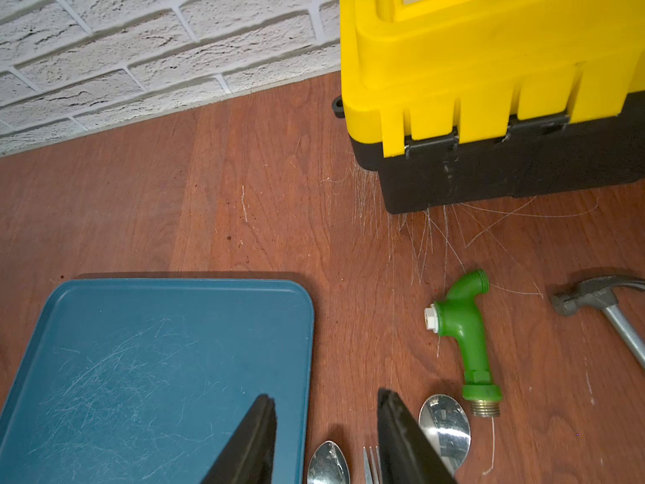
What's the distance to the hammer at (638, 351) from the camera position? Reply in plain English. The image puts the hammer at (638, 351) at a depth of 19.9 cm.
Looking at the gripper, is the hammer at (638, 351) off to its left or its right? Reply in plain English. In the photo, the hammer at (638, 351) is found to the right of the gripper.
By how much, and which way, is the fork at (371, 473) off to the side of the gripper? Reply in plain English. The left/right gap between the gripper fingers and the fork at (371, 473) measures 3.2 cm right.
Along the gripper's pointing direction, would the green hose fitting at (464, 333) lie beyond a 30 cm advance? nope
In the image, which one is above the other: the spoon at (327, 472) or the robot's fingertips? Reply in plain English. The robot's fingertips appear above the spoon at (327, 472) in the image.
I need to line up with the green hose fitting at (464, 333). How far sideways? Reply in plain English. Taken left-right from the claw, the green hose fitting at (464, 333) is located 10.3 cm right.
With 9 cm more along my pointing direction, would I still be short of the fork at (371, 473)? nope
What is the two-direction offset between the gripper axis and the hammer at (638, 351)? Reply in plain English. The sideways and vertical offset from the gripper's axis to the hammer at (638, 351) is 21.7 cm right and 6.1 cm down.
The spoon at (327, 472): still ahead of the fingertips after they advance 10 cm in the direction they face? nope
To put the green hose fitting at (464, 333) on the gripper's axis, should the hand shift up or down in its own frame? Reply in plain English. In the gripper's frame, pointing straight at the green hose fitting at (464, 333) requires the gripper to move down.
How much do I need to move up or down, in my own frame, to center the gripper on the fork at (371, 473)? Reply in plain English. In the eye-in-hand camera, the up/down gap between the gripper's aim and the fork at (371, 473) is 16.0 cm down.
